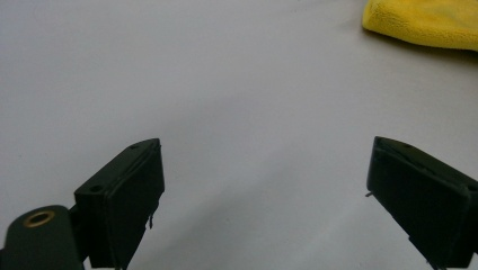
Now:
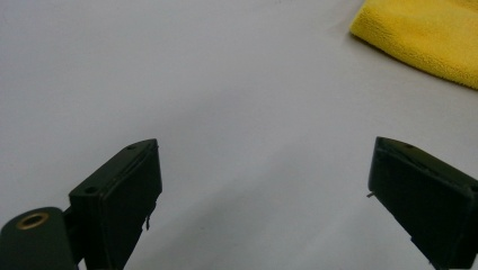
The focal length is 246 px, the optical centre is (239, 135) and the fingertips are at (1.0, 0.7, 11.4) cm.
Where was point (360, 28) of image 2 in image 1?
[376, 22]
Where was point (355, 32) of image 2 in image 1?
[371, 26]
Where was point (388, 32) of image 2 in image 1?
[404, 20]
